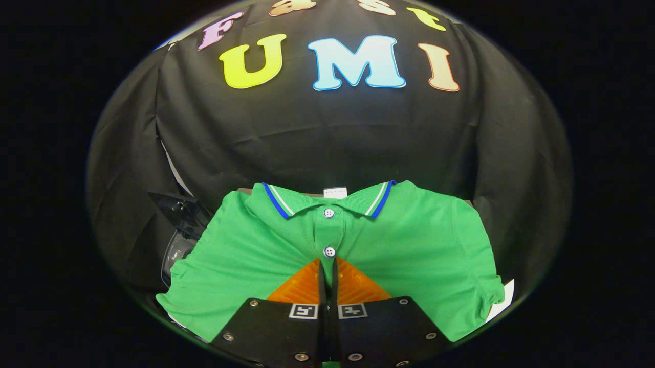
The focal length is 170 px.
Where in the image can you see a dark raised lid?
[179,212]

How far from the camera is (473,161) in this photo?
581mm

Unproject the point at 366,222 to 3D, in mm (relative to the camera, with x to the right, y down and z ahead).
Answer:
(36, 39, 172)

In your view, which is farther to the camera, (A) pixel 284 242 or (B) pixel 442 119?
(B) pixel 442 119

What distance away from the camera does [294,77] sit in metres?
0.50

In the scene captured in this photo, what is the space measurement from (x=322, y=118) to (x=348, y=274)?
0.65 meters

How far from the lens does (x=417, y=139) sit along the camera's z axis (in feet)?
2.03

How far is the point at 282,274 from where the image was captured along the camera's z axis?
0.14 m

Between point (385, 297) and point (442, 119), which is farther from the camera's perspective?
point (442, 119)

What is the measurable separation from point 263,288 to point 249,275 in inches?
0.87

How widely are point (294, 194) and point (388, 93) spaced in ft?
1.94

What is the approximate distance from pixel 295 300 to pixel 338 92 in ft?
2.25

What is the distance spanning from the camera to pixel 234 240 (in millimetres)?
161

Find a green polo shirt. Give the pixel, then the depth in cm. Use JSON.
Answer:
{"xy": [409, 245], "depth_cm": 14.7}

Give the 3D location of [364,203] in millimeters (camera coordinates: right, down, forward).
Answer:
(36, 16, 183)

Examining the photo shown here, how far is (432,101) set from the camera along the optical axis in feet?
1.61

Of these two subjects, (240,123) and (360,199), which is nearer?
(360,199)

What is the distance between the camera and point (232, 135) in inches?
24.87

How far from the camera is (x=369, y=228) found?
167 mm
